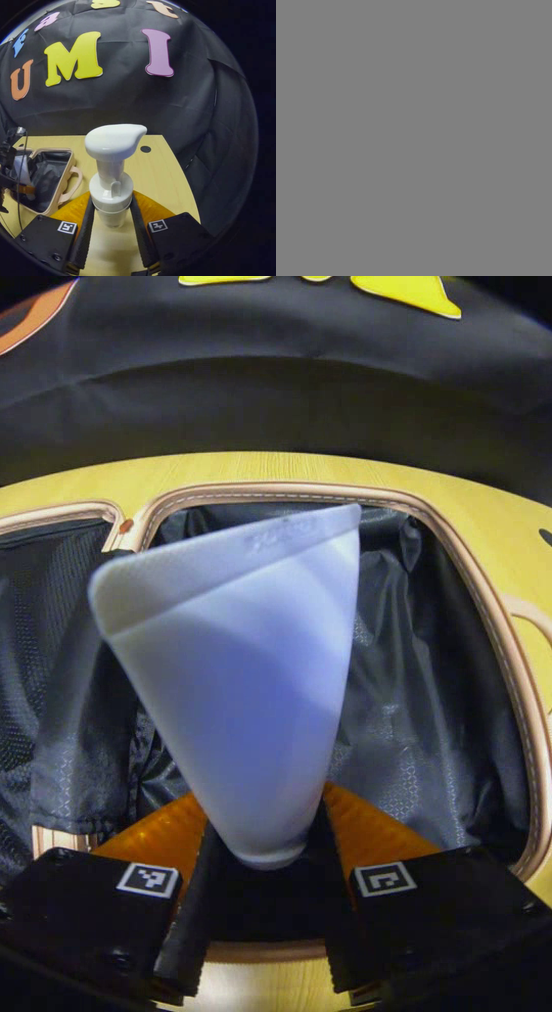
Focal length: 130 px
**Of point (170, 167) and the table at (162, 180), which sits deeper in the scene?
Options: point (170, 167) | the table at (162, 180)**
point (170, 167)

**What depth would a depth sensor at the camera report for the pump bottle at (111, 168)?
Options: 5.3 centimeters | 13.5 centimeters | 8.4 centimeters | 21.4 centimeters**
8.4 centimeters

**Guess how far point (89, 213) is from the lens.
Options: 20.4 centimeters | 13.0 centimeters | 8.3 centimeters**
8.3 centimeters

**For the log: distance between point (170, 167) and the table at (162, 180)?
Options: 6.1 centimeters | 3.7 centimeters | 9.9 centimeters**
9.9 centimeters

**Would you say point (197, 140) is behind point (60, 132), depth-wise, from the camera's view?
Options: Yes | No**
Yes

**How far from the camera would you say point (72, 212) is?
Options: 2.2 centimeters | 7.8 centimeters | 14.6 centimeters | 4.1 centimeters**
7.8 centimeters

